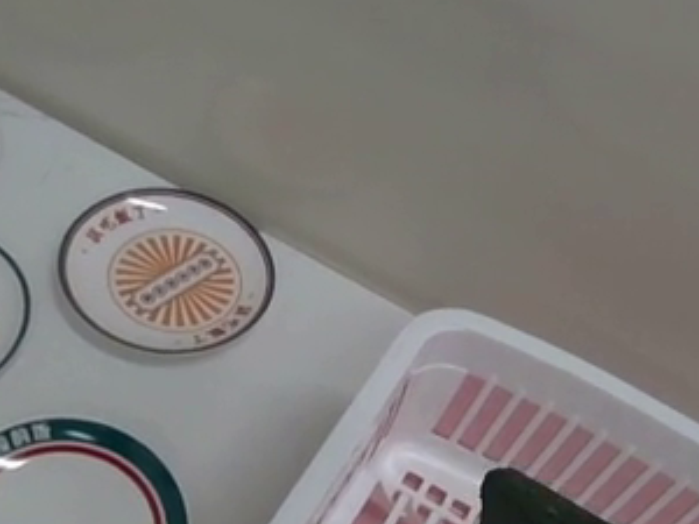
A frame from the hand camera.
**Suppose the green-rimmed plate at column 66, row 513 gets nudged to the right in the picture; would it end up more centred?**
Yes.

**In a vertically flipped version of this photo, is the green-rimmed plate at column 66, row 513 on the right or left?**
Left.

